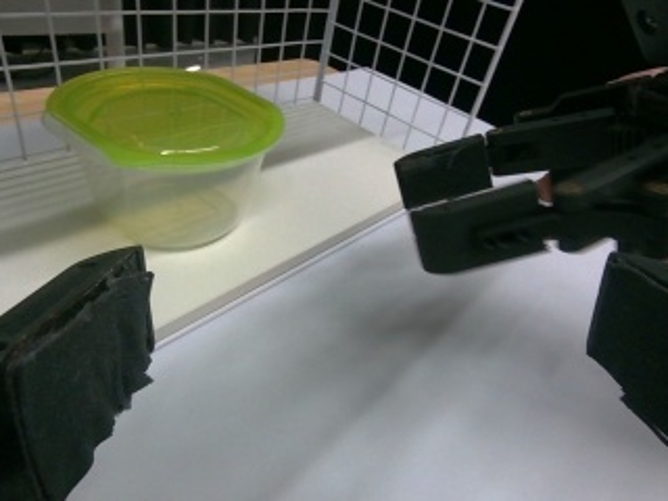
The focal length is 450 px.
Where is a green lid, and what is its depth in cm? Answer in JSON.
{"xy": [163, 117], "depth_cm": 24.6}
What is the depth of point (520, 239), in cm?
14.4
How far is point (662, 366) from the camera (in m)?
0.074
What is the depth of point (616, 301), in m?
0.083
